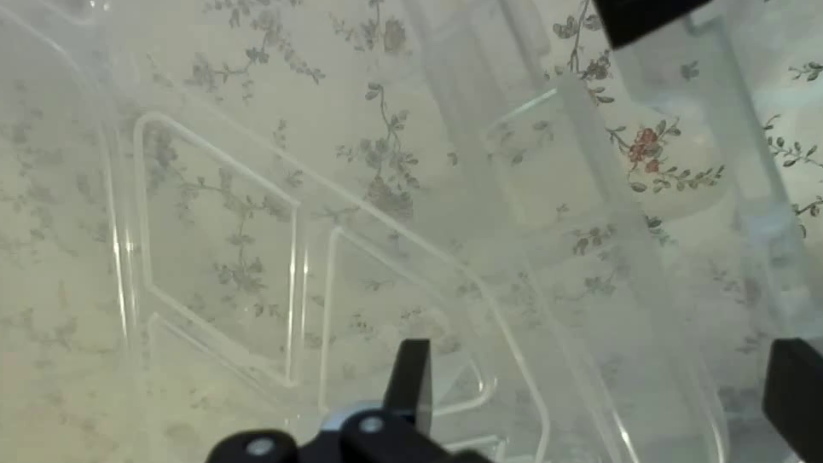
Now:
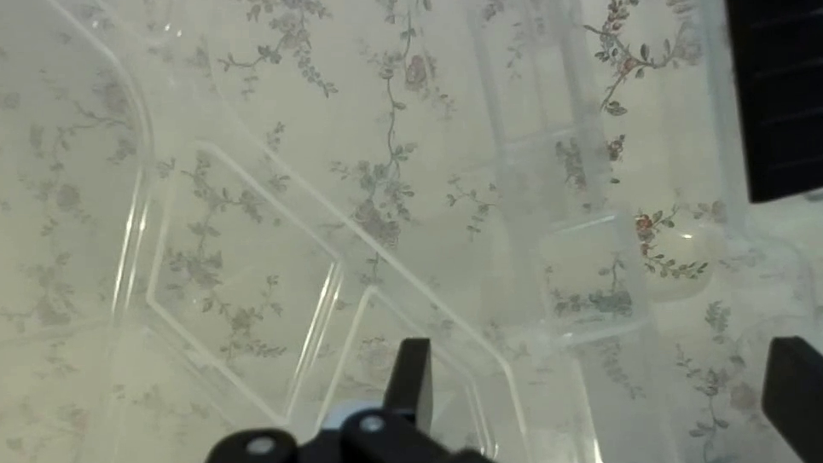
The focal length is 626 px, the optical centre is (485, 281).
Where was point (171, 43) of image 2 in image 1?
[172, 67]
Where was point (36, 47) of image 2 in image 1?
[64, 101]
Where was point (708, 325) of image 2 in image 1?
[734, 233]
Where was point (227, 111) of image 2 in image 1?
[233, 120]
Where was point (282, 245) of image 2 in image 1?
[310, 238]
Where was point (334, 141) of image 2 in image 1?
[333, 126]
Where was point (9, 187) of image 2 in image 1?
[73, 235]
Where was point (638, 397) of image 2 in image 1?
[681, 322]
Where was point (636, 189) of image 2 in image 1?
[634, 104]
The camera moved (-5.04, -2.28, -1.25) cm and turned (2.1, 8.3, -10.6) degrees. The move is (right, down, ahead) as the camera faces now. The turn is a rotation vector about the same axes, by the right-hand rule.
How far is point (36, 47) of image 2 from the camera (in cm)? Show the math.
Same point in image 1: (64, 101)
Lens distortion: small
Without the rotation = (64, 101) rotated by (-2.1, -8.3, 10.6) degrees = (-31, 16)
Disparity in x = -31 − 36 = -67 px
Pixels from centre = -31 − 485 = -516 px
Depth = (focal length × move right − pixels from centre × move ahead) ÷ disparity = (626 × (-5.04) − (-516) × (-1.25)) ÷ (-67) = (-3155.04 − 645) ÷ (-67) = -3800.04 ÷ (-67) = 56.7 cm
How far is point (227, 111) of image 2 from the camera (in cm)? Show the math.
Same point in image 1: (233, 120)
Lens distortion: small
Without the rotation = (233, 120) rotated by (-2.1, -8.3, 10.6) degrees = (159, 79)
Disparity in x = 159 − 227 = -68 px
Pixels from centre = 159 − 485 = -326 px
Depth = (focal length × move right − pixels from centre × move ahead) ÷ disparity = (626 × (-5.04) − (-326) × (-1.25)) ÷ (-68) = (-3155.04 − 407.5) ÷ (-68) = -3562.54 ÷ (-68) = 52.4 cm
